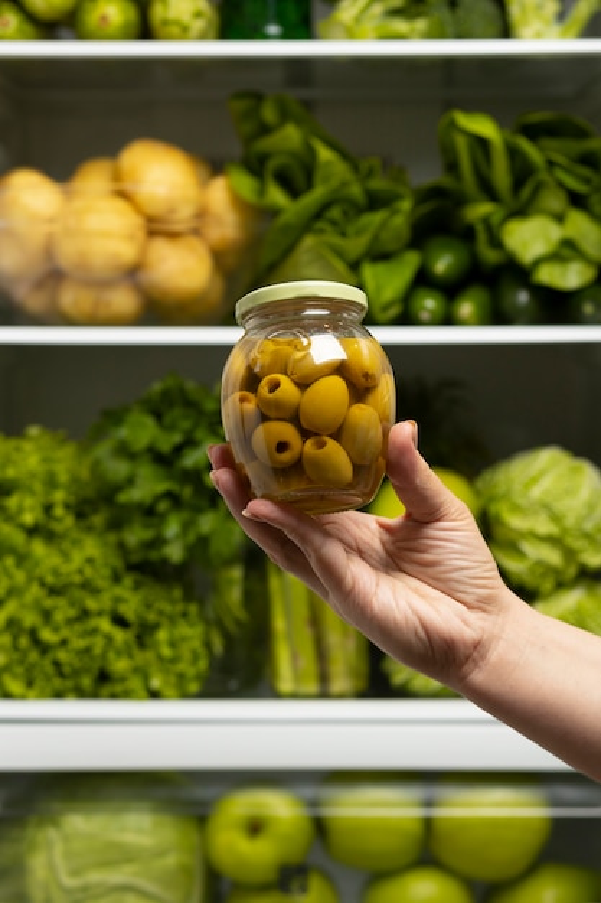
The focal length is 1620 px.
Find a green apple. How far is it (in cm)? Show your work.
Position in the image: (489, 825)
Opposite edges: (430, 830), (551, 821)
Apparent size = √((551 - 430)² + (830 - 821)²) = 121 px
Actual size ≈ 8.2 cm
Depth = focal length × actual size / apparent size = 1620 × 8.2 / 121 = 109.8 cm
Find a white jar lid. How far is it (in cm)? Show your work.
Position in the image: (300, 293)
Opposite edges: (238, 302), (362, 290)
Apparent size = √((362 - 238)² + (302 - 290)²) = 125 px
Actual size ≈ 5.7 cm
Depth = focal length × actual size / apparent size = 1620 × 5.7 / 125 = 73.9 cm
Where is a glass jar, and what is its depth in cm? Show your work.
Position in the image: (309, 395)
Opposite edges: (294, 283), (320, 511)
Apparent size = √((320 - 294)² + (511 - 283)²) = 229 px
Actual size ≈ 10.4 cm
Depth = focal length × actual size / apparent size = 1620 × 10.4 / 229 = 73.6 cm
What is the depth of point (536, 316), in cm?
110.4
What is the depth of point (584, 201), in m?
1.105
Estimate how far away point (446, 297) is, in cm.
111.3
